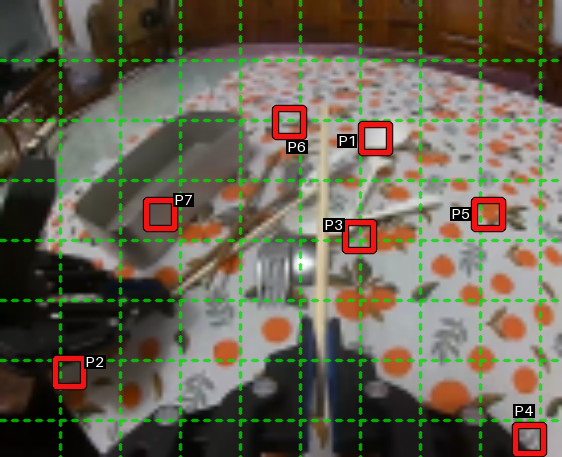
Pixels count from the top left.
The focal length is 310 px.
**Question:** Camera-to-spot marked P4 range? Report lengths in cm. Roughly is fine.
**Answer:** I'd estimate 11 centimeters.

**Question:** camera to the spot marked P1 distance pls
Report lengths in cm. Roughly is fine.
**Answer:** The depth is 35 centimeters.

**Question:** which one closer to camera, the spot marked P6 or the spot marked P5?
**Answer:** The spot marked P5 is closer to the camera.

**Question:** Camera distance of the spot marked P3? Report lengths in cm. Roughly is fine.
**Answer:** About 26 centimeters.

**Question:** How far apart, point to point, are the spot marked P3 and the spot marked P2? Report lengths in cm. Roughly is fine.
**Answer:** 30 centimeters

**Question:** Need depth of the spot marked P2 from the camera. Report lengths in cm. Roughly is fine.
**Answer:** Depth: 21 centimeters.

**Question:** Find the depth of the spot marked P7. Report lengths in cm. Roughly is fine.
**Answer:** Its depth is about 28 centimeters.

